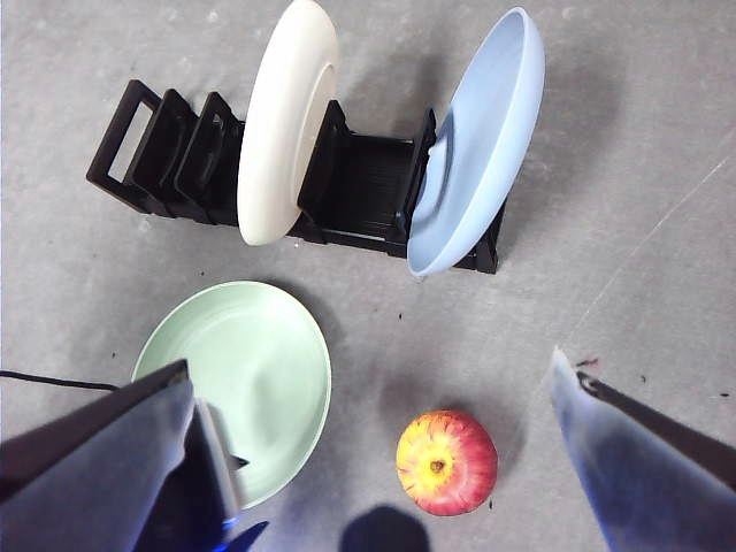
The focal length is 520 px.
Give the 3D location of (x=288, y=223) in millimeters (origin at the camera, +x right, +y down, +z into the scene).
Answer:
(-73, -41, 423)

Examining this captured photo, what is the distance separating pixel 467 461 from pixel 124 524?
0.937 ft

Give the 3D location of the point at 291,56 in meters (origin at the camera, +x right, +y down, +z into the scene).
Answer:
(-0.056, -0.142, 0.339)

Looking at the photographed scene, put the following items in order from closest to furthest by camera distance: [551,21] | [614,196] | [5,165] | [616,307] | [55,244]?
[616,307]
[614,196]
[551,21]
[55,244]
[5,165]

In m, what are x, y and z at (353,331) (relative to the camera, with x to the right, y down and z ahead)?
(-0.021, 0.052, 0.466)

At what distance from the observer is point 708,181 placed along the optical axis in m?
0.421

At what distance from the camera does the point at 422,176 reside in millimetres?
464

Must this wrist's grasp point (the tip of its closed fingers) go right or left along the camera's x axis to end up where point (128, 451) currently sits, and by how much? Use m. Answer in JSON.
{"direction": "left", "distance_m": 0.046}

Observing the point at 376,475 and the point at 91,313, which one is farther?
the point at 91,313

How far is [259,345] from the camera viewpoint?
483 millimetres

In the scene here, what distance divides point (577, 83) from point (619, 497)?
457mm

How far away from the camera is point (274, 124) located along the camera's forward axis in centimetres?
33.8

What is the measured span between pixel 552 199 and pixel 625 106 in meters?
0.106

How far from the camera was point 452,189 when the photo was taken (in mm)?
423

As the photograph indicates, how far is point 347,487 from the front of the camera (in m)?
0.425

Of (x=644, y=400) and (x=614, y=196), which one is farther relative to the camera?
(x=614, y=196)

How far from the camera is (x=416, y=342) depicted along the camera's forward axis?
1.467 feet

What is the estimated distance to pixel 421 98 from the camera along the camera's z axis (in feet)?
1.718

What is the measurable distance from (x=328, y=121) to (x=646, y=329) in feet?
1.020

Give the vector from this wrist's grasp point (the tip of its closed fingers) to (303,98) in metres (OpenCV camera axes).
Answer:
(-0.050, -0.146, 0.219)

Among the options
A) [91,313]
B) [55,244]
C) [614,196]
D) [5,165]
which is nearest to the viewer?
[614,196]

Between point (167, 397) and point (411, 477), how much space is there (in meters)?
0.282

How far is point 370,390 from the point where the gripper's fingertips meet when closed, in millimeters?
320

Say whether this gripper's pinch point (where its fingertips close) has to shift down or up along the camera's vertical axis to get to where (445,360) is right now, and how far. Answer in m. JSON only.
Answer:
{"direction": "down", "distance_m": 0.047}

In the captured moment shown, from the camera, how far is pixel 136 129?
23.76 inches

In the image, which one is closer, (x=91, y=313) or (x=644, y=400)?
(x=644, y=400)

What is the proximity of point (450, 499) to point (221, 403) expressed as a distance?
9.15 inches
